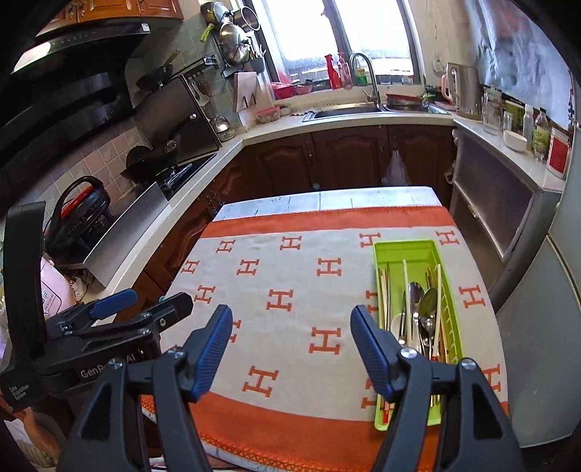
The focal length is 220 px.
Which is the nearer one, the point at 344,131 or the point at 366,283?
the point at 366,283

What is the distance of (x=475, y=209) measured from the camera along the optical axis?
0.685 m

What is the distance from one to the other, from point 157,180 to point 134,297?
0.820 metres

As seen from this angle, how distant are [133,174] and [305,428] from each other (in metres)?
0.988

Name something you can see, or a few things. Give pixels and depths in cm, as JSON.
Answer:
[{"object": "green tray", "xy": [399, 250], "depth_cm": 36.7}]

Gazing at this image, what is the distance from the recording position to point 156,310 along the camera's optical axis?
12.5 cm

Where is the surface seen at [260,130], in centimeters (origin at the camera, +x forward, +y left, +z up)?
(107.8, 16.8, 65.3)

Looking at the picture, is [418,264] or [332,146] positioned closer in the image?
[418,264]

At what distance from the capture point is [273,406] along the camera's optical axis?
0.256 meters

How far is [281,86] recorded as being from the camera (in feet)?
4.010

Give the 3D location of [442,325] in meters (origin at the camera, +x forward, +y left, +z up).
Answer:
(0.265, -0.229, -0.115)

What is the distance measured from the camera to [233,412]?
25.7 cm

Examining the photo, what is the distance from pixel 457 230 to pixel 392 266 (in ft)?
0.657

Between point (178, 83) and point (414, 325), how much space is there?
1172mm

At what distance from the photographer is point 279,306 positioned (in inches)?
15.08

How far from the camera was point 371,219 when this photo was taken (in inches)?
19.20

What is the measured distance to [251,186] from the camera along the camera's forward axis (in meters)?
1.136

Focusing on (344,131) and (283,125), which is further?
(283,125)
